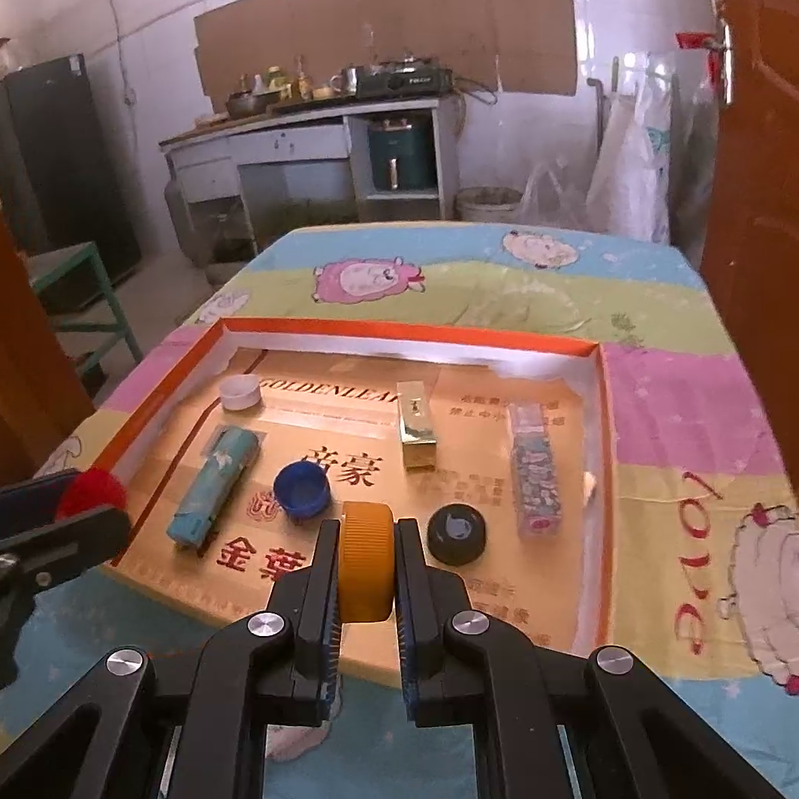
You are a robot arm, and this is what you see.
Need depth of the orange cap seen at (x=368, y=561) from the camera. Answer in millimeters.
roughly 98 millimeters
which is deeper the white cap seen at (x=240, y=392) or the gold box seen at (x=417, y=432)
the white cap
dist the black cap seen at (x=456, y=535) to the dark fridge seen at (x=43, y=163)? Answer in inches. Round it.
roughly 106 inches
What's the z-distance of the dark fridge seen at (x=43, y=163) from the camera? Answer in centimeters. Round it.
roughly 171 centimeters
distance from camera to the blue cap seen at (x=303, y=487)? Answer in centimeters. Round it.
roughly 25 centimeters
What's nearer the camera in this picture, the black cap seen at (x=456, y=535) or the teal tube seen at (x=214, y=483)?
the black cap
